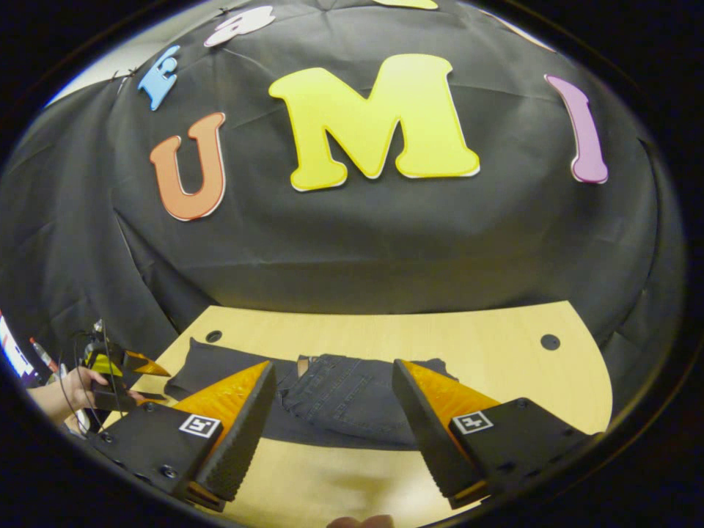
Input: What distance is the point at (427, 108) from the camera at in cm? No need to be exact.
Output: 33
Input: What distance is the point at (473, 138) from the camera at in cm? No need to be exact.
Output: 34
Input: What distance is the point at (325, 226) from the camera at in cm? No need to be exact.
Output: 51
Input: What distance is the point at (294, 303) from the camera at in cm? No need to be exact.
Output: 63
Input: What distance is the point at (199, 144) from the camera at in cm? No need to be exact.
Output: 46
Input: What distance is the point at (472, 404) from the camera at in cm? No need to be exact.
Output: 8
